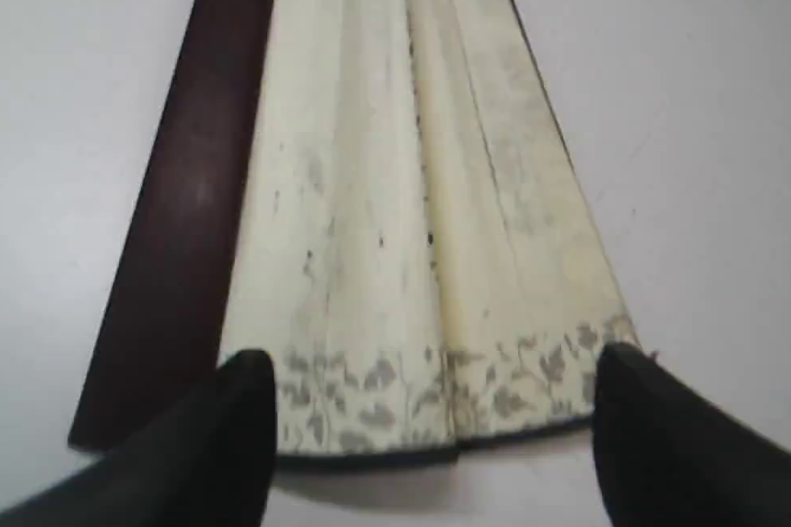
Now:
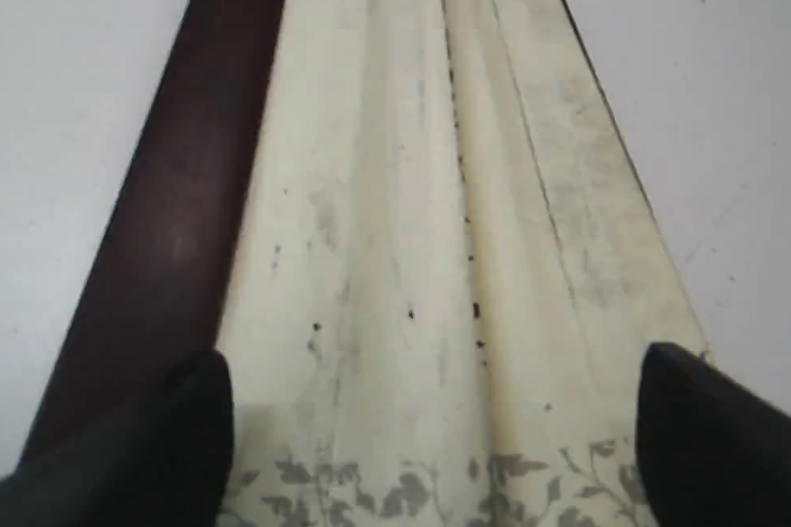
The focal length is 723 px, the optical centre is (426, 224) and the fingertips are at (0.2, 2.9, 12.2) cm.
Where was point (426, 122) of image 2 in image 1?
[391, 90]
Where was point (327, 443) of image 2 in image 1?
[321, 341]
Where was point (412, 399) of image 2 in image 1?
[382, 305]
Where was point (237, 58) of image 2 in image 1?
[237, 31]
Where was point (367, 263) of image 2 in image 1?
[347, 204]
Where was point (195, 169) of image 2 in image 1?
[209, 129]
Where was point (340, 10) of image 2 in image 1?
out of view
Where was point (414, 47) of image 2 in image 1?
[382, 27]
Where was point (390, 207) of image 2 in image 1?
[364, 156]
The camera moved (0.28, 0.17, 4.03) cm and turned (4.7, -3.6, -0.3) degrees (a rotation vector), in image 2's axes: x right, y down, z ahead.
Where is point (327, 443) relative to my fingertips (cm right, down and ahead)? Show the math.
Match in image 1: (321, 341)
Lens distortion: small
With the camera's turn undone = (321, 341) rotated by (-4.7, 3.6, 0.3) degrees = (365, 401)
Parallax in y = 401 - 443 = -42 px
Pixels from centre = 401 - 224 = 177 px
Depth = (focal length * move down - pixels from centre * move ahead) / parallax = (723 * 0.17 - 177 * 4.03) / (-42) = (122.91 - 713.31) / (-42) = -590.4 / (-42) = 14.1 cm
Right of the camera = (x - centre x) * depth / focal length = (327 - 426) * 14.1 / 723 = -1.9 cm
Down from the camera = (y - centre y) * depth / focal length = (443 - 224) * 14.1 / 723 = 4.3 cm
From the fingertips = (right, down, depth) - fingertips = (-1.9, 4.3, 14.1) - (0.2, 2.9, 12.2) = (-2.1, 1.4, 1.9) cm
If I closed now, would that point be between the fingertips? no
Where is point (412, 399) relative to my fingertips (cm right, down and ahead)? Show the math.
Match in image 1: (382, 305)
Lens distortion: small
With the camera's turn undone = (382, 305) rotated by (-4.7, 3.6, 0.3) degrees = (427, 365)
Parallax in y = 365 - 399 = -34 px
Pixels from centre = 365 - 224 = 141 px
Depth = (focal length * move down - pixels from centre * move ahead) / parallax = (723 * 0.17 - 141 * 4.03) / (-34) = (122.91 - 568.23) / (-34) = -445.32 / (-34) = 13.1 cm
Right of the camera = (x - centre x) * depth / focal length = (412 - 426) * 13.1 / 723 = -0.3 cm
Down from the camera = (y - centre y) * depth / focal length = (399 - 224) * 13.1 / 723 = 3.2 cm
From the fingertips = (right, down, depth) - fingertips = (-0.3, 3.2, 13.1) - (0.2, 2.9, 12.2) = (-0.5, 0.3, 0.9) cm
If I closed now, would that point be between the fingertips? maybe
